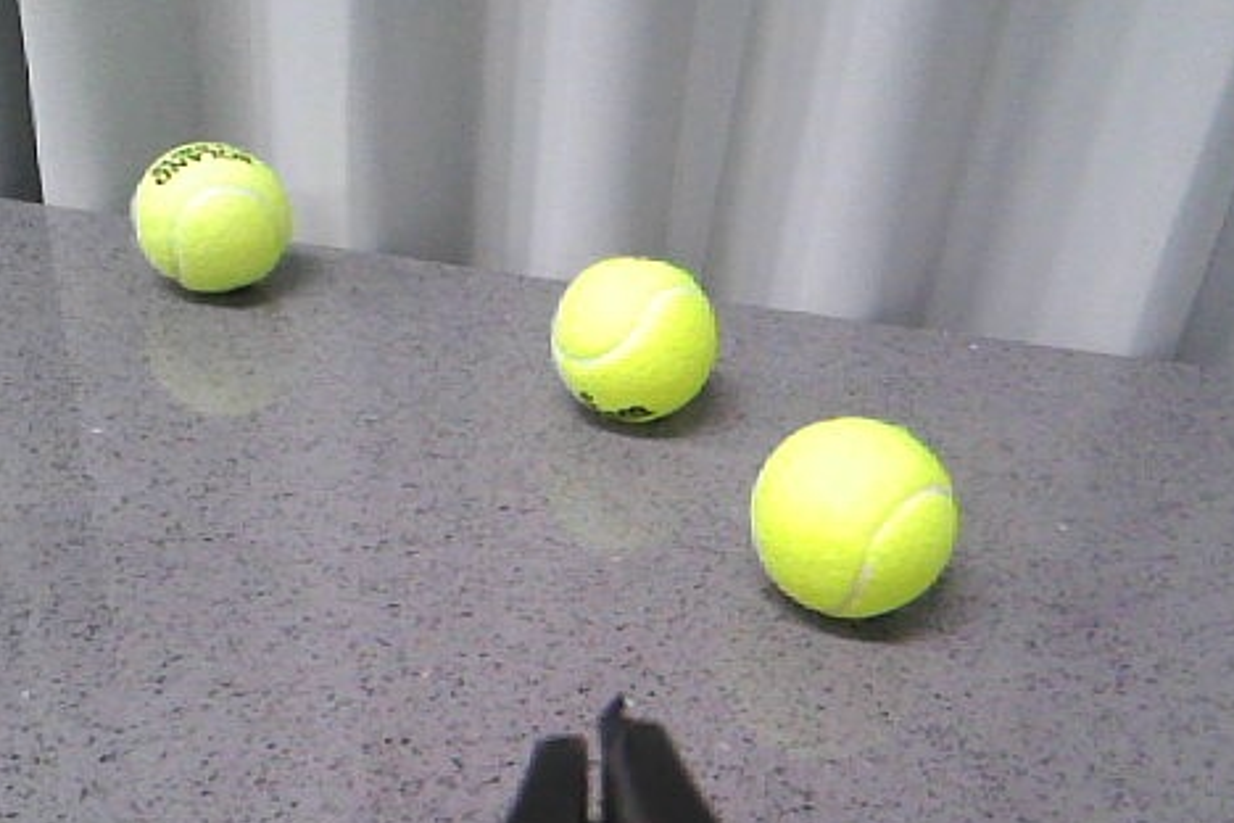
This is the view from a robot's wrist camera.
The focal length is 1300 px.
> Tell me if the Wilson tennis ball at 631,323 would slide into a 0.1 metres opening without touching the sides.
yes
